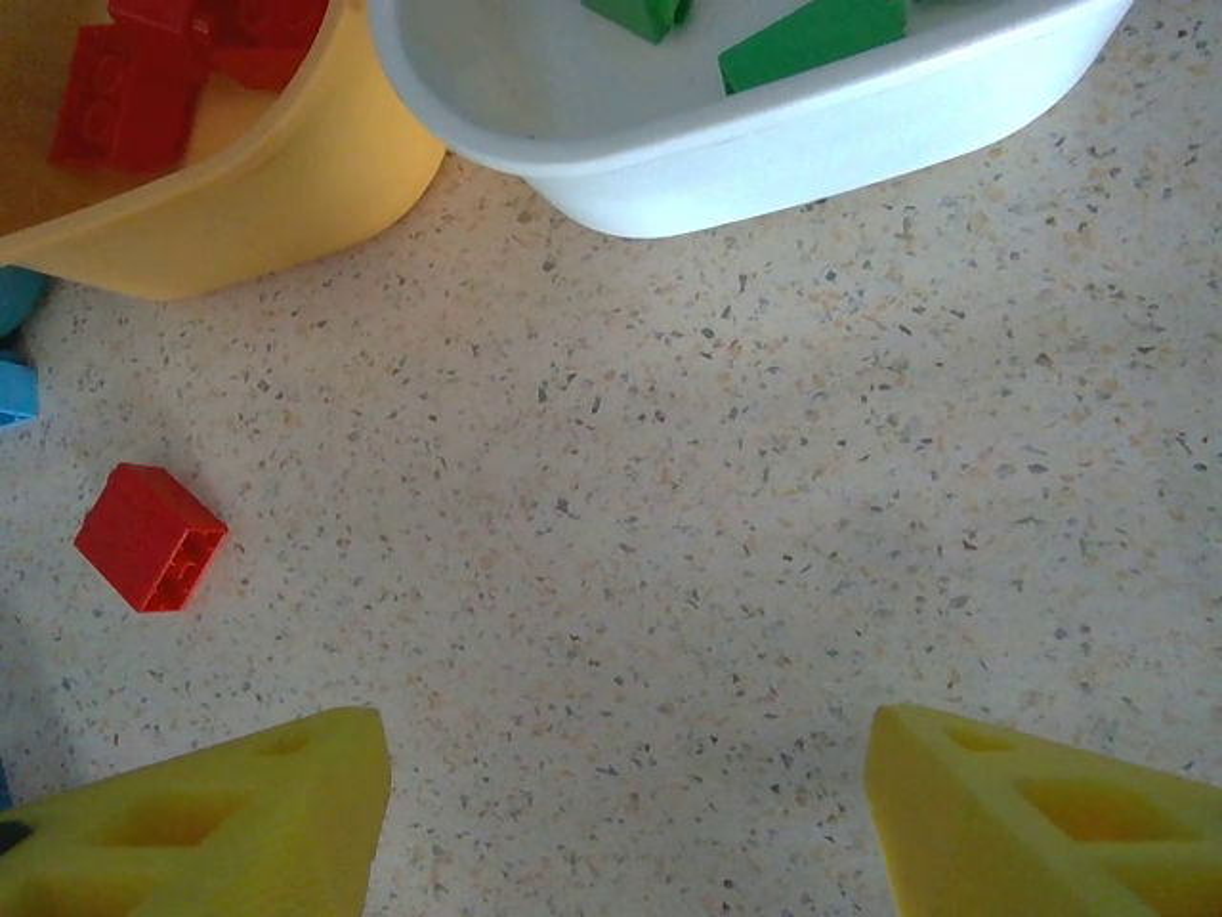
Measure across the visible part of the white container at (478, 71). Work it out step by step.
Physical span ≈ 13.1 cm
Edges: (421, 118), (1033, 118)
Apparent span = 1033 − 421 = 612 px
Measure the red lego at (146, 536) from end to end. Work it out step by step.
Physical span ≈ 4.1 cm
Edges: (101, 495), (197, 583)
Apparent span = √((197 − 101)² + (583 − 495)²) = 130 px
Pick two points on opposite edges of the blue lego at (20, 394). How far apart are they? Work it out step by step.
Physical span ≈ 2.1 cm
Edges: (20, 363), (20, 423)
Apparent span = 423 − 363 = 60 px
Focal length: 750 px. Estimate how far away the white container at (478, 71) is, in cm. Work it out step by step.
Distance from the camera = focal length × physical span / apparent span = 750 × 13.1 / 612 = 16.1 cm
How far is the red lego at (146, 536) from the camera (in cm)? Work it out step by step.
Distance from the camera = focal length × physical span / apparent span = 750 × 4.1 / 130 = 23.7 cm
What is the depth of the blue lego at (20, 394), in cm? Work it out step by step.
Distance from the camera = focal length × physical span / apparent span = 750 × 2.1 / 60 = 26.2 cm
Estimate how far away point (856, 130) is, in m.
0.143
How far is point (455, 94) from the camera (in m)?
0.155
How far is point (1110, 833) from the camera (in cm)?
7.0
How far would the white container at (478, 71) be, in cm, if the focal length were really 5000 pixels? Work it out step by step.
Distance from the camera = focal length × physical span / apparent span = 5000 × 13.1 / 612 = 107.0 cm
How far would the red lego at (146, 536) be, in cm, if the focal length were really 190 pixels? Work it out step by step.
Distance from the camera = focal length × physical span / apparent span = 190 × 4.1 / 130 = 6.0 cm
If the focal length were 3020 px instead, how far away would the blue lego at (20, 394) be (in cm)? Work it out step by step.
Distance from the camera = focal length × physical span / apparent span = 3020 × 2.1 / 60 = 105.7 cm
